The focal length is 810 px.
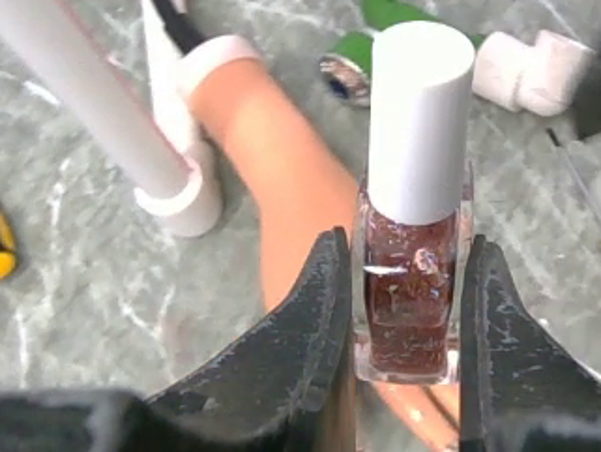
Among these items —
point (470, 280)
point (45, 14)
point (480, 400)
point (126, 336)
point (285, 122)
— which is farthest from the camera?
point (126, 336)

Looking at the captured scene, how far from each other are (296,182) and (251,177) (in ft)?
0.080

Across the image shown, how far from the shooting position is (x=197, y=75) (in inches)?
17.08

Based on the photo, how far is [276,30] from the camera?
1.662ft

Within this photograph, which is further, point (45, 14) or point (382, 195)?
point (45, 14)

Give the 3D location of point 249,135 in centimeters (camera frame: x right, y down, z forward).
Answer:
(-2.4, -4.6, 41.9)

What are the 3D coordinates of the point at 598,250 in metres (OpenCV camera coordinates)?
(0.156, 0.014, 0.407)

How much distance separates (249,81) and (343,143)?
68 millimetres

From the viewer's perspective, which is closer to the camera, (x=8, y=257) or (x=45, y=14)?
(x=45, y=14)

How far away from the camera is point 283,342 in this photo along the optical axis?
9.7 centimetres

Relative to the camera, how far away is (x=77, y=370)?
1.478 ft

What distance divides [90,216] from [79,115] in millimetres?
149

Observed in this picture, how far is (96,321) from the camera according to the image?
1.504 feet

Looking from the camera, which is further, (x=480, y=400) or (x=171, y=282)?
(x=171, y=282)

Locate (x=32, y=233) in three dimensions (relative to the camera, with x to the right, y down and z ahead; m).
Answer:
(-0.145, 0.003, 0.488)

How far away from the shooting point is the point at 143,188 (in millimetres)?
406

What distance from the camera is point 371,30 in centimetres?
46.5

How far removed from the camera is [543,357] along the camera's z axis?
0.088 meters

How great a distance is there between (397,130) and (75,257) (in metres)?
0.383

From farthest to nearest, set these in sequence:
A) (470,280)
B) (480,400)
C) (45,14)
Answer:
1. (45,14)
2. (470,280)
3. (480,400)

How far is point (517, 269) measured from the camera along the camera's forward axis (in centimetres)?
41.5

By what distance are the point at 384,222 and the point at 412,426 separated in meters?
0.253

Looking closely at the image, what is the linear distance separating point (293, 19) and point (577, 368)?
447 millimetres
